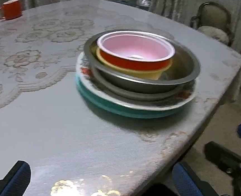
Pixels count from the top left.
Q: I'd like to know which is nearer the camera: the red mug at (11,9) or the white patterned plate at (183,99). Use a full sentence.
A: Between the red mug at (11,9) and the white patterned plate at (183,99), the one more in the foreground is the white patterned plate.
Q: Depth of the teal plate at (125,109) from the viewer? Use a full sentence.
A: The distance from the camera to the teal plate at (125,109) is 215 millimeters.
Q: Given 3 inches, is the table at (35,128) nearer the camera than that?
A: no
